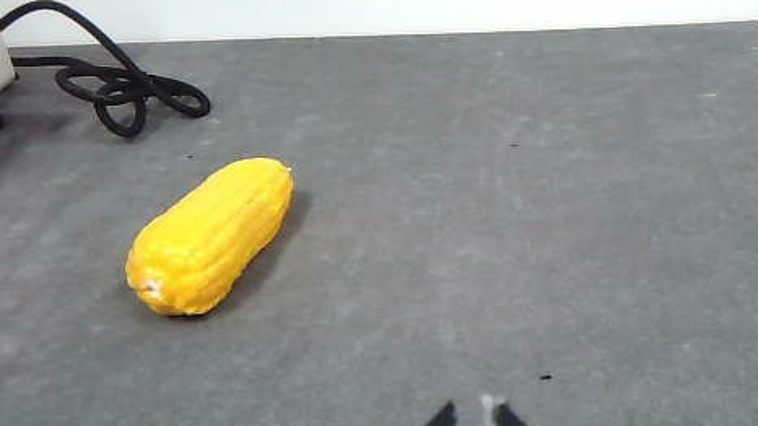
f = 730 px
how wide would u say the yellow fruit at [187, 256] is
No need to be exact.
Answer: 4 cm
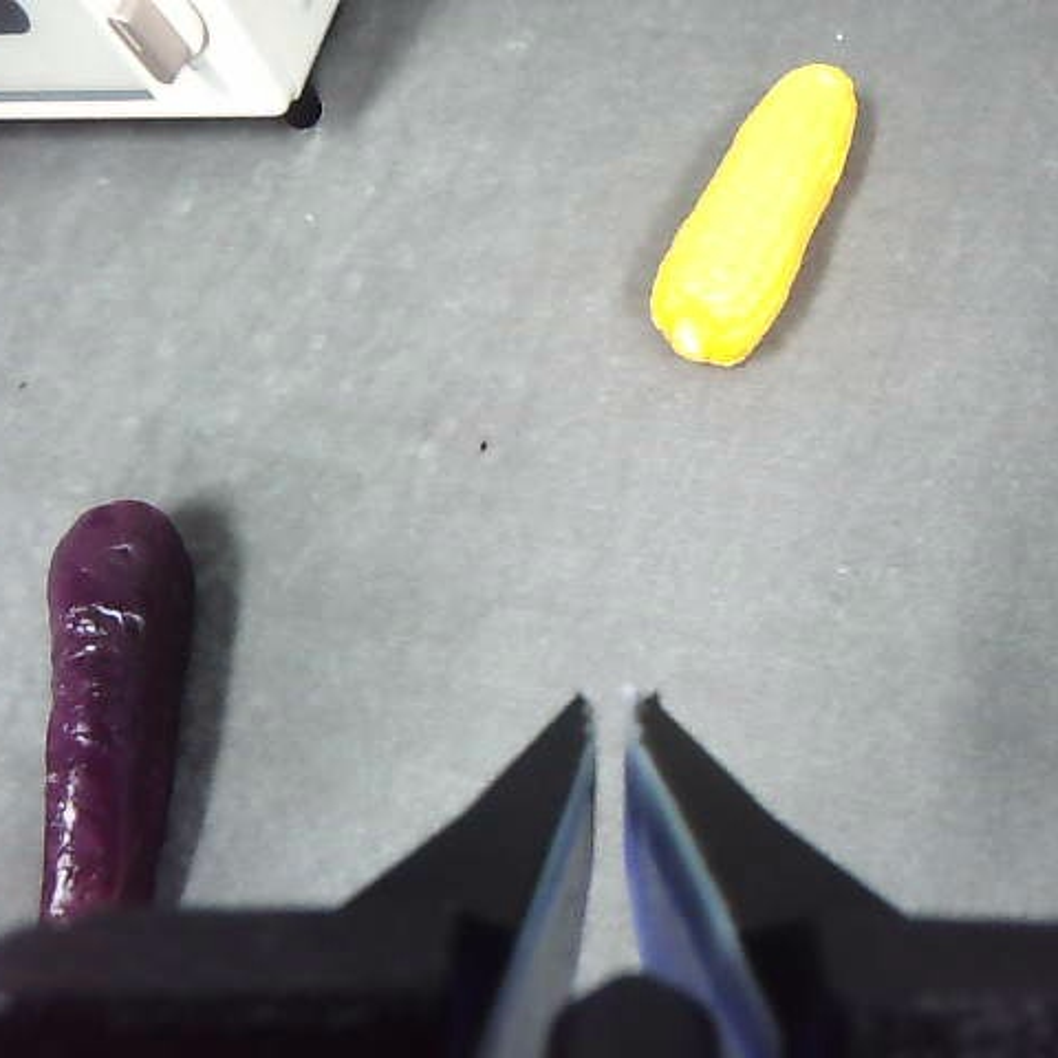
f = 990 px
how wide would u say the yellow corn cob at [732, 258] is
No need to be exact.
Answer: 4 cm
